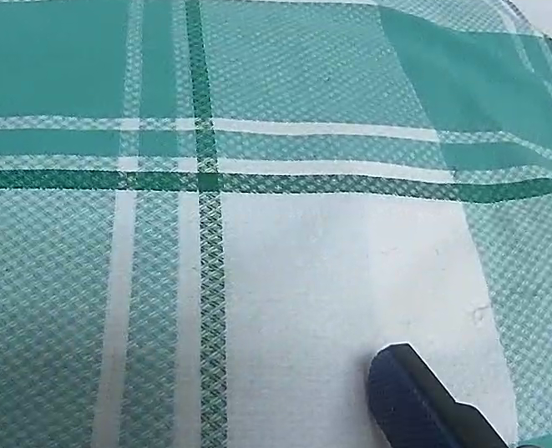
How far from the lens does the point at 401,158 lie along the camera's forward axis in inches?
6.30

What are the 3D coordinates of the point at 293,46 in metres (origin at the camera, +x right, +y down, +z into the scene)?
(0.008, -0.065, 0.183)

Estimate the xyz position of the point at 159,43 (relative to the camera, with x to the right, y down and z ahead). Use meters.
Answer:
(-0.040, -0.064, 0.172)

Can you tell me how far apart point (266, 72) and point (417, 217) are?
0.231ft

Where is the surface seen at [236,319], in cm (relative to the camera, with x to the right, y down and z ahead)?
(-0.9, 2.2, 11.9)

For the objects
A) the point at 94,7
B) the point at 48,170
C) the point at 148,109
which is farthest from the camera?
the point at 94,7

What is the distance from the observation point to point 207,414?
0.345 feet

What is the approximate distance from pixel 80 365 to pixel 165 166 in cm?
6.1

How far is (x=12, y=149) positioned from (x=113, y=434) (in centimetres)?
8.7

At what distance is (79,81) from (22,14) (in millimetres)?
52

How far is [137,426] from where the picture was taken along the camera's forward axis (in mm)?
100

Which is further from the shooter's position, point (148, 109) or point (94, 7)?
point (94, 7)

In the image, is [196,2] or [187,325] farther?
[196,2]

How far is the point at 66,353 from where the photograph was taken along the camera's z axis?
10.6 cm

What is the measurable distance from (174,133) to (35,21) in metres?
0.081

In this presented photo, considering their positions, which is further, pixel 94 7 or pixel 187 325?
pixel 94 7

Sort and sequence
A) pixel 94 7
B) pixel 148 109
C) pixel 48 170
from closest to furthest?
pixel 48 170 → pixel 148 109 → pixel 94 7

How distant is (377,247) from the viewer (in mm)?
139

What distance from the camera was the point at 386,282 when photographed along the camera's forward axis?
5.25 inches

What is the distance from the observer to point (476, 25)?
0.723 ft

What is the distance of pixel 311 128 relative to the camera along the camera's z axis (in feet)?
0.524

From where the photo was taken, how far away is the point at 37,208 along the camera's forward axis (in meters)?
0.125
